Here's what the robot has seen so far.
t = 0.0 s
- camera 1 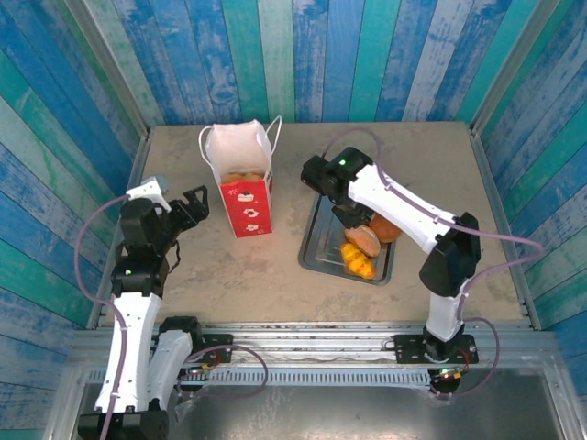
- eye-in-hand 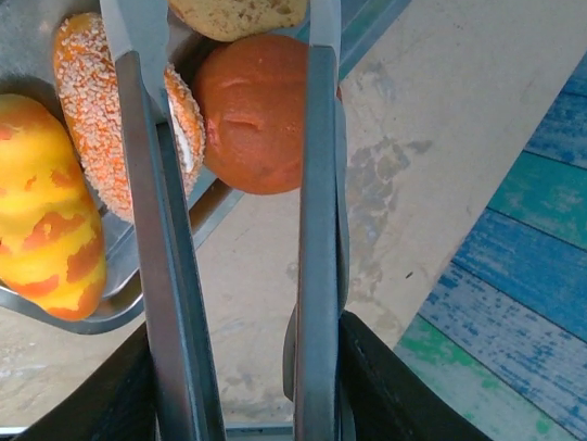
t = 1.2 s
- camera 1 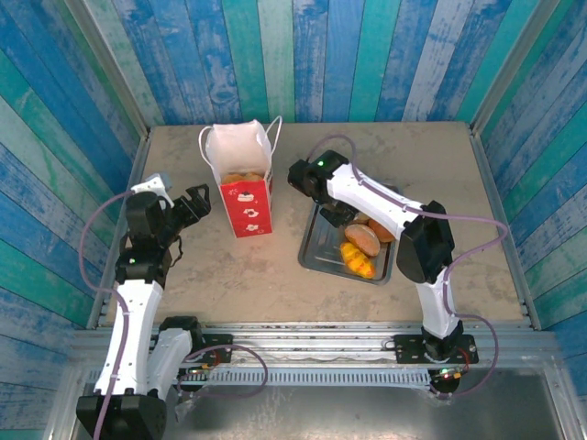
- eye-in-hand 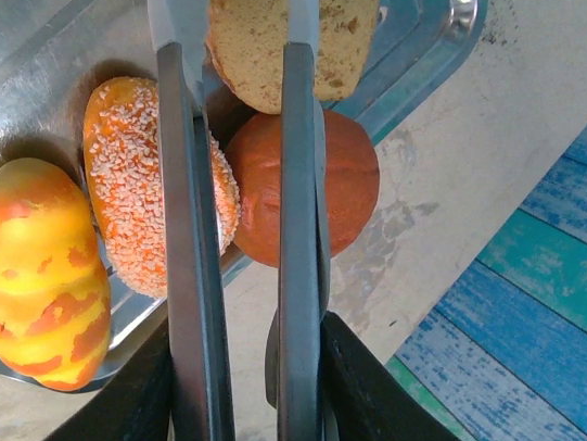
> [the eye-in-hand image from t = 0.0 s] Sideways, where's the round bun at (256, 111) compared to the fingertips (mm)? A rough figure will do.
2 right
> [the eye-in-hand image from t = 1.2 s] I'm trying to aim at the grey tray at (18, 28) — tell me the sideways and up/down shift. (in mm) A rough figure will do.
87 left and 53 up
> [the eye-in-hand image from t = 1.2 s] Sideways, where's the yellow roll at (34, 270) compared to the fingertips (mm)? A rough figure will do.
87 left
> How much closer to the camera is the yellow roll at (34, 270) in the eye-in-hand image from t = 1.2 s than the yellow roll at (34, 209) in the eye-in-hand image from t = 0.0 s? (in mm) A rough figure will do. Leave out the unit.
29
